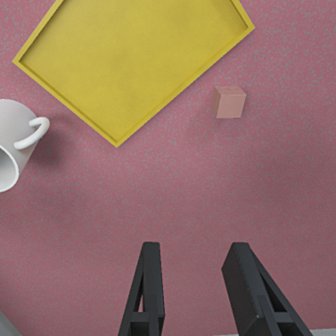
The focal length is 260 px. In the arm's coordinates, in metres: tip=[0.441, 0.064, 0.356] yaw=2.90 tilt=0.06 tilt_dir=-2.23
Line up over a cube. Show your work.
Cube: at (227, 102)
Where the gripper would land: (147, 59)
Gap right in the image ≈ 0.109 m
Gap up in the image ≈ -0.048 m
Image right, in the arm's axes = (cos(yaw), sin(yaw)) = (cos(2.90), sin(2.90)) = (-0.971, 0.239)
Image up, in the arm's axes = (-sin(yaw), cos(yaw)) = (-0.239, -0.971)
Move = gap right × image right + gap up × image up = 0.109 × (-0.971, 0.239) + (-0.048) × (-0.239, -0.971) = (-0.094, 0.073) m
Target = tip + move = (0.441, 0.064) + (-0.094, 0.073) = (0.347, 0.137) m
Length of the move = √((-0.094)² + 0.073²) = 0.119 m
Lined up before the move (within 0.02 m)? 0.119 ≥ 0.02, so no
